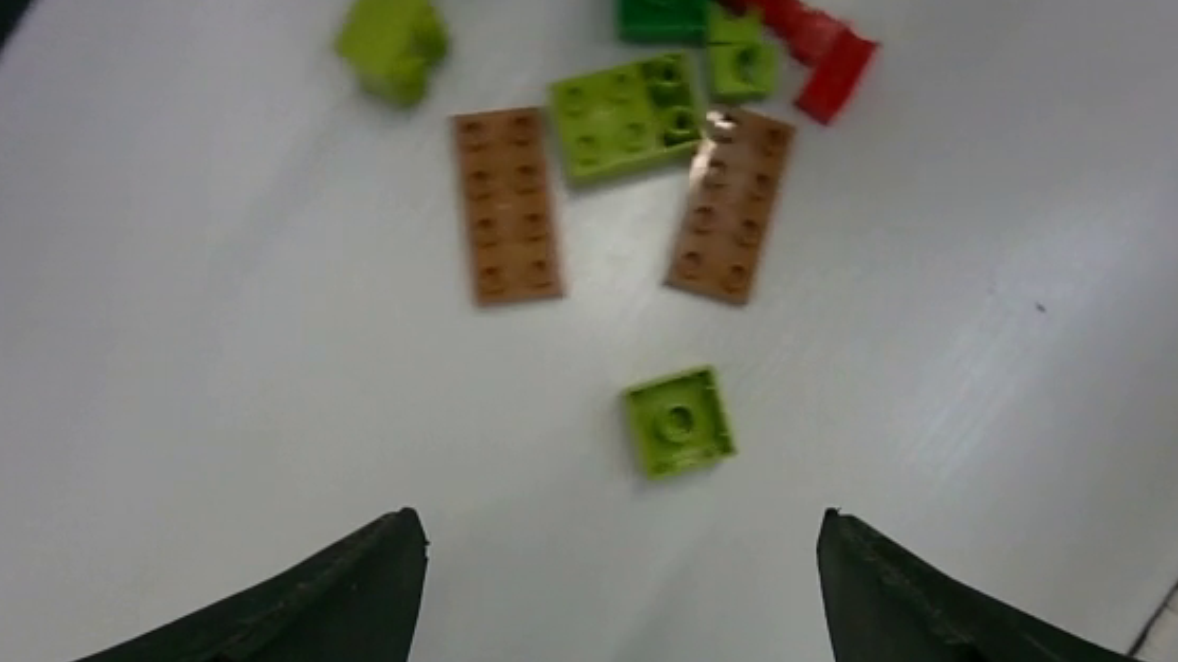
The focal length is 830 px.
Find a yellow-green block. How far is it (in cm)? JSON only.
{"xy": [390, 39], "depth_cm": 25.3}
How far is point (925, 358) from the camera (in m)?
0.301
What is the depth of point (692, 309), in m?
0.294
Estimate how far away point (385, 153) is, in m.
0.284
